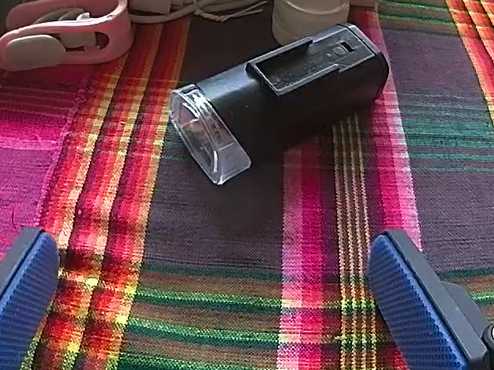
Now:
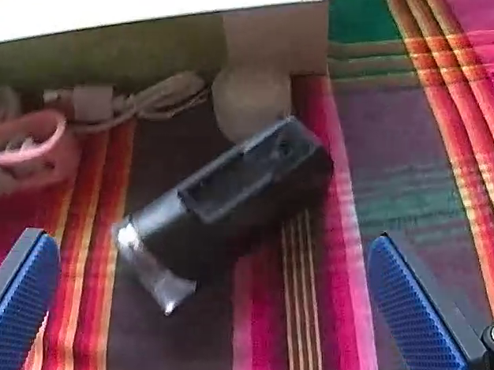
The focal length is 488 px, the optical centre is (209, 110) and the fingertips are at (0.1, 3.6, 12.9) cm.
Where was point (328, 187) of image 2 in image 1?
[376, 99]
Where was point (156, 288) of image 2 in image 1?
[207, 161]
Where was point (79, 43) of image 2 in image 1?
out of view
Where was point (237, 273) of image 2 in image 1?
[288, 161]
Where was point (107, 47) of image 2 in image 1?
out of view
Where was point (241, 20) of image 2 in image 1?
out of view
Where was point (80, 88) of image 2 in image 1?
out of view
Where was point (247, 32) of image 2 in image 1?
out of view
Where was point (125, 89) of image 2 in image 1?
out of view
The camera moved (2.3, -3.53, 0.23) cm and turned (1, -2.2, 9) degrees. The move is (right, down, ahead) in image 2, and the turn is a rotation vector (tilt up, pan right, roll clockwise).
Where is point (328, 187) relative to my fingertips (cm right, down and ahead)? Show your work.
Same point in image 1: (376, 99)
Lens distortion: small
With the camera's turn undone = (376, 99) rotated by (-1, 2.2, -9) degrees = (394, 80)
Parallax in y = 80 − 187 = -107 px
Pixels from centre = 80 − 110 = -30 px
Depth = (focal length × move down − pixels from centre × move ahead) ÷ parallax = (488 × (-3.53) − (-30) × 0.23) ÷ (-107) = (-1722.64 − (-6.9)) ÷ (-107) = -1715.74 ÷ (-107) = 16.0 cm
Right of the camera = (x − centre x) × depth ÷ focal length = (328 − 209) × 16.0 ÷ 488 = 3.9 cm
Down from the camera = (y − centre y) × depth ÷ focal length = (187 − 110) × 16.0 ÷ 488 = 2.5 cm
Offset = (right, down, depth) − fingertips = (3.9, 2.5, 16.0) − (0.1, 3.6, 12.9) = (3.8, -1.1, 3.1) cm
Between the fingers? no
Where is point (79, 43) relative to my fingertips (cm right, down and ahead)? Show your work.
Same point in image 1: out of view, so can't triangulate
Depth by eye ≈ 17.4 cm
Right of the camera ≈ -4.8 cm
Down from the camera ≈ -2.4 cm
Offset = (right, down, depth) − fingertips = (-4.8, -2.4, 17.4) − (0.1, 3.6, 12.9) = (-4.9, -6.0, 4.5) cm
Between the fingers? no
